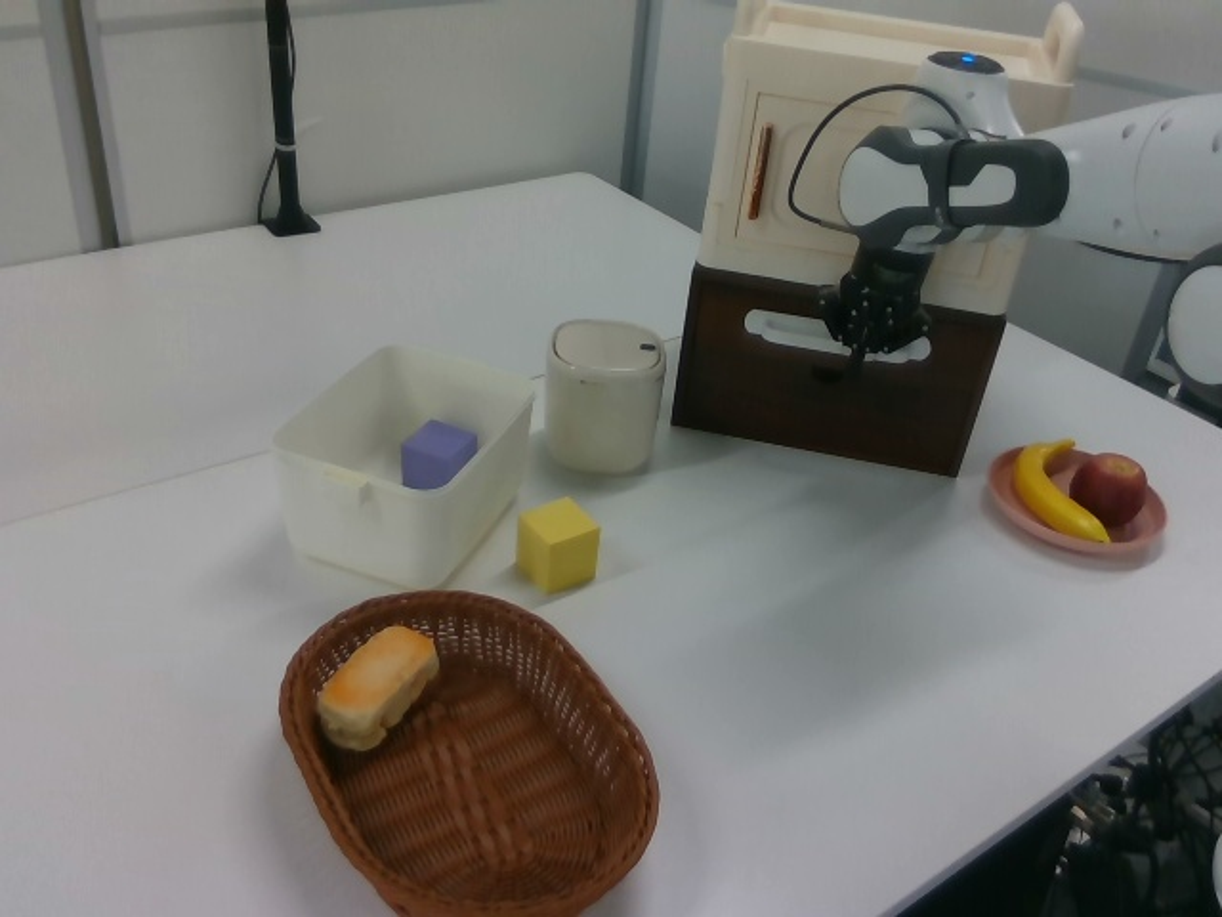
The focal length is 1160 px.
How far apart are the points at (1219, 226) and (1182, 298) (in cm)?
8.3
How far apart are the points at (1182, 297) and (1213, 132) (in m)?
0.121
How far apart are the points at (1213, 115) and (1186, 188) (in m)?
0.047
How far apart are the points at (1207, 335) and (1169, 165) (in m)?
0.151
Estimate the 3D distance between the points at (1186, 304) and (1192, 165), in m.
0.115
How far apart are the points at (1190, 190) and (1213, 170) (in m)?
0.019
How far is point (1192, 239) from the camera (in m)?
0.754
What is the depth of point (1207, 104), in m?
0.745
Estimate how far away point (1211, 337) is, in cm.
65.3
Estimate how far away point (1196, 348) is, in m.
0.666
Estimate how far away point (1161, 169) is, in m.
0.752
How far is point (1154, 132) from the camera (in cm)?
76.7
